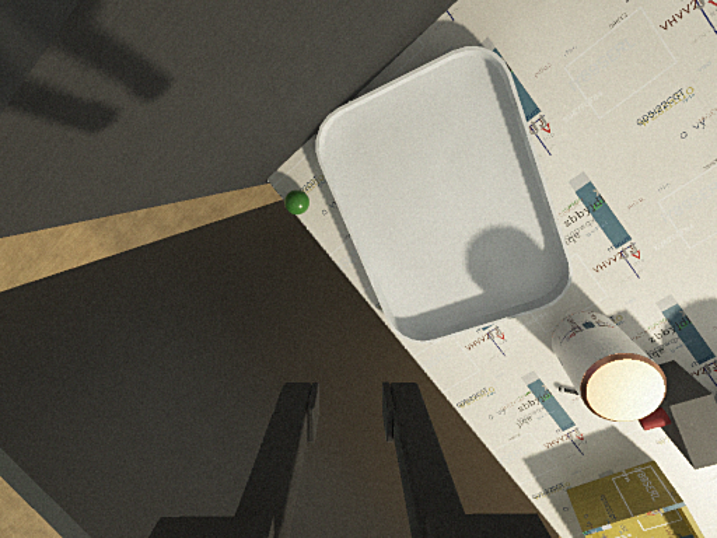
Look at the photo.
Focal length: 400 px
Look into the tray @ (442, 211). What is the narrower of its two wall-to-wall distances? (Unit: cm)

20.8

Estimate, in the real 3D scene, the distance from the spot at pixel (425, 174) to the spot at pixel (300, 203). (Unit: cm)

14.7

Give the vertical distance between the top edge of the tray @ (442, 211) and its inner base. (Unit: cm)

2.4

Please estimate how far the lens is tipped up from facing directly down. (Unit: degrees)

19

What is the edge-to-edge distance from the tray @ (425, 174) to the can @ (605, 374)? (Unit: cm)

3.3

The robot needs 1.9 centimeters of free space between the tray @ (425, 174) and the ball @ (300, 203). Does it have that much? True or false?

true

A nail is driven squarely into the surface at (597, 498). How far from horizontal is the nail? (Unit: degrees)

0

